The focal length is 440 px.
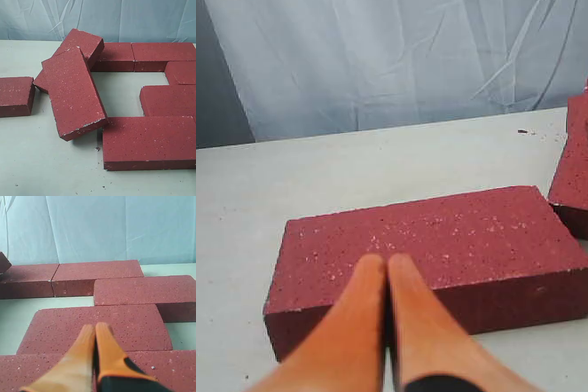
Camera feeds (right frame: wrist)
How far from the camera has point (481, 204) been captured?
1.298 ft

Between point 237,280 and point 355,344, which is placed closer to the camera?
point 355,344

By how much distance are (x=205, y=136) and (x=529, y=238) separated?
675mm

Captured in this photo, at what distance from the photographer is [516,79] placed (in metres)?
0.691

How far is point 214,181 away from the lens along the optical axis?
24.35 inches

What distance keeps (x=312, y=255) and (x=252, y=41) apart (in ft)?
1.522

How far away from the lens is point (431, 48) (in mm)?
660

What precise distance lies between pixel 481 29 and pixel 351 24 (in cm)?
19.5

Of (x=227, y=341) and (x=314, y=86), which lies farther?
(x=314, y=86)

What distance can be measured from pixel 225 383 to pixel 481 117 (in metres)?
0.503

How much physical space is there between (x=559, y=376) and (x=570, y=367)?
0.012 metres

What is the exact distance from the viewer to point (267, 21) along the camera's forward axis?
26.04 inches

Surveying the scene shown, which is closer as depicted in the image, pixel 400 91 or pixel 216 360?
pixel 216 360

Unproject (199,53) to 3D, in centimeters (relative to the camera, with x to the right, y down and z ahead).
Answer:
(-32.6, -24.2, 72.8)

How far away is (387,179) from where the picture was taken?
555 mm

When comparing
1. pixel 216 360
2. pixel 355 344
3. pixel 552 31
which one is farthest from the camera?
pixel 552 31

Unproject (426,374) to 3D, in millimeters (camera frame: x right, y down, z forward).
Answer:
(5, 26, 67)

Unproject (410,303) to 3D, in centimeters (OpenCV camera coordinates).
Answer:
(0.4, 2.2, 9.0)

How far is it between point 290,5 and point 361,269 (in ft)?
2.070

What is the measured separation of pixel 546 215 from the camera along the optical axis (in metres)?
0.373

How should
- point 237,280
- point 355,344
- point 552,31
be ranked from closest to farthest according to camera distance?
point 355,344 → point 237,280 → point 552,31

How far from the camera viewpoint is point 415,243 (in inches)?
14.18

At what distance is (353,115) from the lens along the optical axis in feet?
2.410
